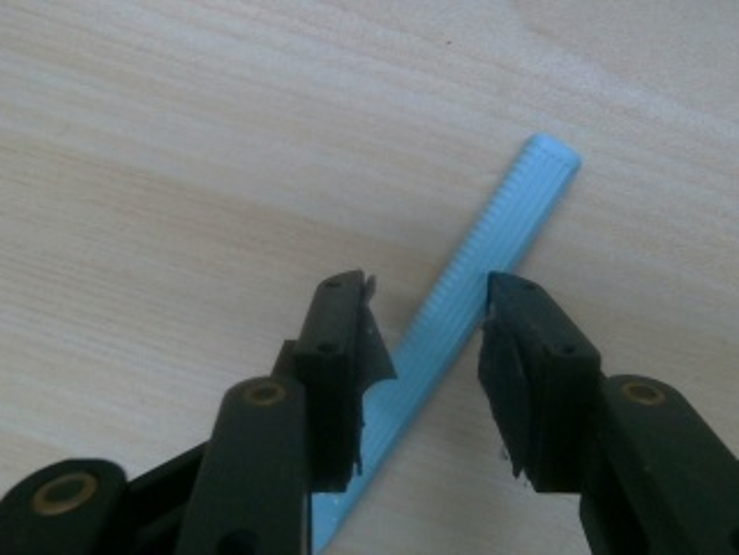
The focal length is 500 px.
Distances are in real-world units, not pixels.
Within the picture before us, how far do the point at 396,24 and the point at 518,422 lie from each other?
9.0cm

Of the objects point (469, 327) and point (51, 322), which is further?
point (51, 322)

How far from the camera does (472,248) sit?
0.383ft

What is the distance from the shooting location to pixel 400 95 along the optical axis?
0.117m

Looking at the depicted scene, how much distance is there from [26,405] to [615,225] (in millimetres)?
173

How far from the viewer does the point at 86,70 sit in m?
0.130

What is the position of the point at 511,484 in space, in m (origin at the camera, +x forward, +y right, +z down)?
(0.130, 0.037, 0.054)

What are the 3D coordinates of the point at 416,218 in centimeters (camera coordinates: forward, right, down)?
(12.2, 1.2, -1.4)

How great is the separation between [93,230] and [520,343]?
0.387ft

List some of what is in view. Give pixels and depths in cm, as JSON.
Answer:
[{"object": "stick", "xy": [493, 232], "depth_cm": 11.5}]

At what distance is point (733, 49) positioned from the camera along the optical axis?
0.339ft

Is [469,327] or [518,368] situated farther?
[469,327]

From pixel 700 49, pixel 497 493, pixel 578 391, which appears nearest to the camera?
pixel 578 391

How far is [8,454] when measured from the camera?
158 millimetres

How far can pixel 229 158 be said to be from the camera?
0.128 meters

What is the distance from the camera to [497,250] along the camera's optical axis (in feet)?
0.379

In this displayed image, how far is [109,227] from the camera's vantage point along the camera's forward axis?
0.137 meters

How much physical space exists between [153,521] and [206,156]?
0.298 ft
